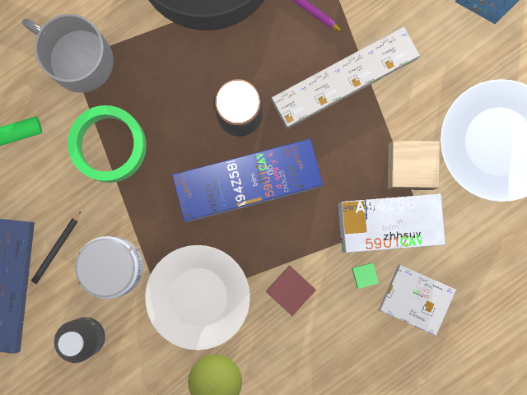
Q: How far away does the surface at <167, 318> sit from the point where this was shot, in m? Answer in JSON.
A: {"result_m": 1.69}
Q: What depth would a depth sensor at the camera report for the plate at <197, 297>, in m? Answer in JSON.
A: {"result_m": 1.70}
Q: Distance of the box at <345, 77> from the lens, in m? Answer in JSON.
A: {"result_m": 1.68}
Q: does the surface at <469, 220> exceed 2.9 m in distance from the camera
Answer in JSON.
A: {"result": false}
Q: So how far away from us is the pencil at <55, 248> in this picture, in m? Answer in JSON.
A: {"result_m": 1.69}
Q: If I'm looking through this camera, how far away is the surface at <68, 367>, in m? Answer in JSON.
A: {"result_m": 1.70}
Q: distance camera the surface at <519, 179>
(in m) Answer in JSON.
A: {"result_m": 1.70}
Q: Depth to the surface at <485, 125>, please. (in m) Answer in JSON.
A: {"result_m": 1.71}
